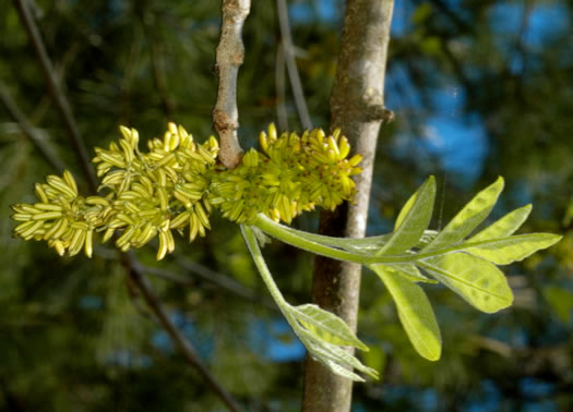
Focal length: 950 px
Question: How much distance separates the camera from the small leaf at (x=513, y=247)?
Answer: Approximately 28.0 centimeters.

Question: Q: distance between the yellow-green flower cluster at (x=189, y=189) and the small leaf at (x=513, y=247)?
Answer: 9.9 centimeters

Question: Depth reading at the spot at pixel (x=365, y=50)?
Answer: 33.1 centimeters.

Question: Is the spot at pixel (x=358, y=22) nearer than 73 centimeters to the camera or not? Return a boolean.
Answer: True

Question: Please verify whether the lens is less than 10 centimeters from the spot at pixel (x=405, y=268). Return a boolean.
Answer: False

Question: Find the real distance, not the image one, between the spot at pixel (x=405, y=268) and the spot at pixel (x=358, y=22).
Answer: That's roughly 9.4 centimeters.

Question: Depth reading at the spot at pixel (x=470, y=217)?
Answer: Approximately 28.2 centimeters.

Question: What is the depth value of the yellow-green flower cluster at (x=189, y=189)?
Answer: Somewhere near 28.9 centimeters.

